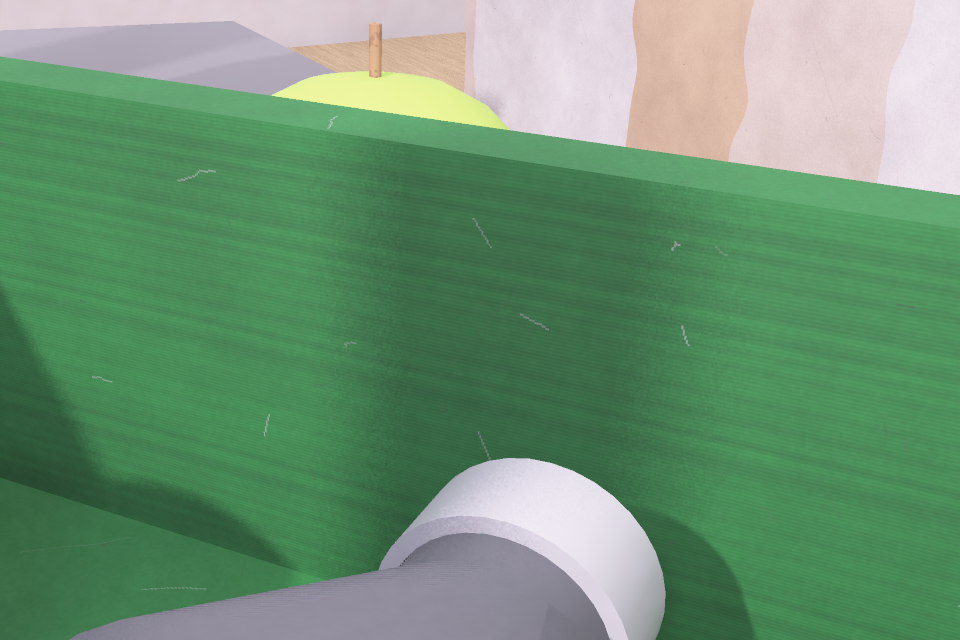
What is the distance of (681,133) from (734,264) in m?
0.476

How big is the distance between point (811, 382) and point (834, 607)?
31mm

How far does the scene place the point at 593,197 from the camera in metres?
0.135

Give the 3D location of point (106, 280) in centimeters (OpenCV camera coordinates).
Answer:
(-5.7, -0.6, 17.2)

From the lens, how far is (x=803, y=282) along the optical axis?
0.128 m

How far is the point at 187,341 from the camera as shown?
170mm

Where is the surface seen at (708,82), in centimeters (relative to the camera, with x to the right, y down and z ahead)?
(11.6, -12.0, 56.6)

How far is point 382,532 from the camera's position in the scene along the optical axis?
16.8 cm

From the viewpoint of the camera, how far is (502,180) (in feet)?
0.456

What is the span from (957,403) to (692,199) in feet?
0.123

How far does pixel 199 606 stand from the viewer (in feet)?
0.277

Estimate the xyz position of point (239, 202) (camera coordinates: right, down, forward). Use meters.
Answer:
(-0.034, -0.016, 0.156)

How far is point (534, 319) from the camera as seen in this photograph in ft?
0.473

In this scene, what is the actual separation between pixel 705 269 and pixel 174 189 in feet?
0.252

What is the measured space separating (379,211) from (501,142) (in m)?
0.018

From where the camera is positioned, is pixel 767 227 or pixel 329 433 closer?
pixel 767 227

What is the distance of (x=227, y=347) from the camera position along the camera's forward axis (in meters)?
0.167

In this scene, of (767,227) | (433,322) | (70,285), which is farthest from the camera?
(70,285)

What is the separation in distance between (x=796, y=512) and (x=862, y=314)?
0.028 m

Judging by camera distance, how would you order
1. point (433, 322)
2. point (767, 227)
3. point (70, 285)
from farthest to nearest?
point (70, 285) > point (433, 322) > point (767, 227)

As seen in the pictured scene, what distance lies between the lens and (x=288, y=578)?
176mm

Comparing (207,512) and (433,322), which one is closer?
(433,322)
